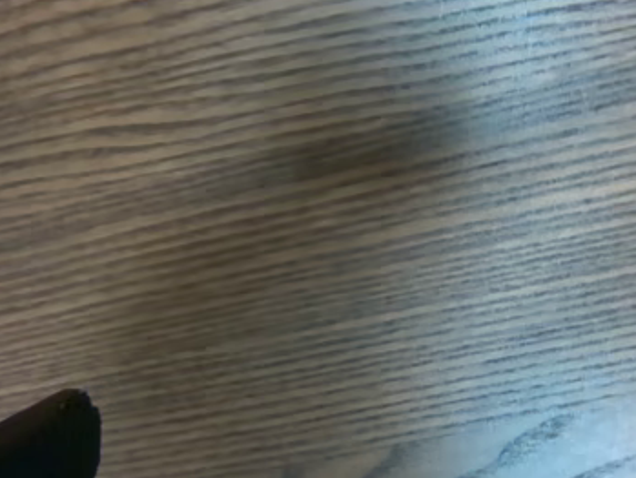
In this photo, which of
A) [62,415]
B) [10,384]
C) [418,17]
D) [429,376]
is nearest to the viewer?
[62,415]

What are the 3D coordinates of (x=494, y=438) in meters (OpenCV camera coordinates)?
(0.051, 0.058, 0.168)

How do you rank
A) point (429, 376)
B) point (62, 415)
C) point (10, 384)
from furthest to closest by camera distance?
point (10, 384) → point (429, 376) → point (62, 415)

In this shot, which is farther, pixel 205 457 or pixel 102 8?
pixel 205 457

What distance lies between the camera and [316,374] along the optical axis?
0.172m

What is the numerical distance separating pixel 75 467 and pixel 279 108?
0.317 ft

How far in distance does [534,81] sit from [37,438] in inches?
5.11

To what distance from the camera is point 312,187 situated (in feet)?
0.527

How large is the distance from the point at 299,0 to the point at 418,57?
3.4 centimetres

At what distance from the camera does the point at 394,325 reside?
165 millimetres

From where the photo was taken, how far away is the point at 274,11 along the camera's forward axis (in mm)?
152

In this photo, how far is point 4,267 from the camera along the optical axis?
7.07 inches

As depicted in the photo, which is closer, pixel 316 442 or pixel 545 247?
pixel 545 247

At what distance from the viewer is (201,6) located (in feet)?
0.509

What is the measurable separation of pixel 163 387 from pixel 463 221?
0.326ft

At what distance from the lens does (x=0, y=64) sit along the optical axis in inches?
6.57

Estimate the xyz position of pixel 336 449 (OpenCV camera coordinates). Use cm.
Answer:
(0.6, 6.2, 17.6)

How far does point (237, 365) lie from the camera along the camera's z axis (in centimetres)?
17.5

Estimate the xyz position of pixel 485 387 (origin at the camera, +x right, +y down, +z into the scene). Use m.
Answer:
(0.048, 0.042, 0.165)

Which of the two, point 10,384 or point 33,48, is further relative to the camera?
point 10,384

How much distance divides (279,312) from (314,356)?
0.016 meters

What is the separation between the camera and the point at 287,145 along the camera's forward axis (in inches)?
6.27

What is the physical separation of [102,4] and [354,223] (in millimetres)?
87
